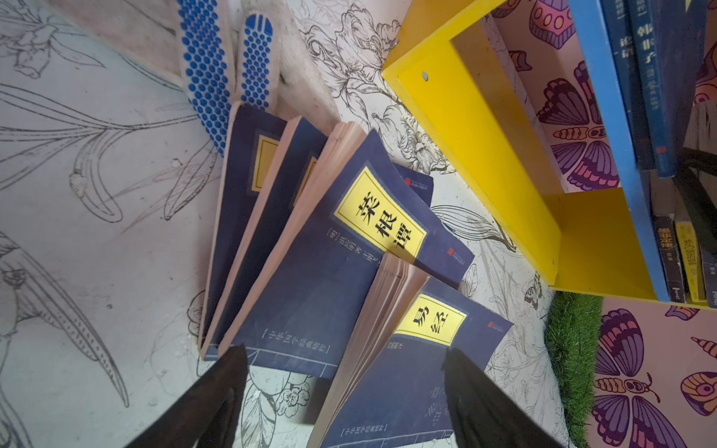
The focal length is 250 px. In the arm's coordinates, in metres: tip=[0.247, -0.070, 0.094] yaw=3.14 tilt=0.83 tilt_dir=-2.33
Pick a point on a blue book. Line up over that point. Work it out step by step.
Blue book: at (255, 126)
Where the gripper would land: (281, 327)
Gap right in the image ≈ -0.016 m
Gap up in the image ≈ 0.104 m
Image right, in the arm's axes = (cos(yaw), sin(yaw)) = (cos(3.14), sin(3.14)) = (-1.000, 0.002)
Image up, in the arm's axes = (-sin(yaw), cos(yaw)) = (-0.002, -1.000)
Move = gap right × image right + gap up × image up = -0.016 × (-1.000, 0.002) + 0.104 × (-0.002, -1.000) = (0.016, -0.104) m
Goal = tip + move = (0.247, -0.070) + (0.016, -0.104) = (0.263, -0.174) m
Distance to move = √(0.016² + (-0.104)²) = 0.105 m
Lined up before moving (within 0.02 m)? 0.105 ≥ 0.02, so no
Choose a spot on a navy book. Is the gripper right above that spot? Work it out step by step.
Navy book: at (302, 142)
Where the gripper would land: (281, 327)
Gap right in the image ≈ 0.007 m
Gap up in the image ≈ 0.096 m
Image right, in the arm's axes = (cos(yaw), sin(yaw)) = (cos(3.14), sin(3.14)) = (-1.000, 0.002)
Image up, in the arm's axes = (-sin(yaw), cos(yaw)) = (-0.002, -1.000)
Move = gap right × image right + gap up × image up = 0.007 × (-1.000, 0.002) + 0.096 × (-0.002, -1.000) = (-0.007, -0.096) m
Goal = tip + move = (0.247, -0.070) + (-0.007, -0.096) = (0.240, -0.166) m
Distance to move = √((-0.007)² + (-0.096)²) = 0.096 m
Lined up (within 0.02 m)? 0.096 ≥ 0.02, so no
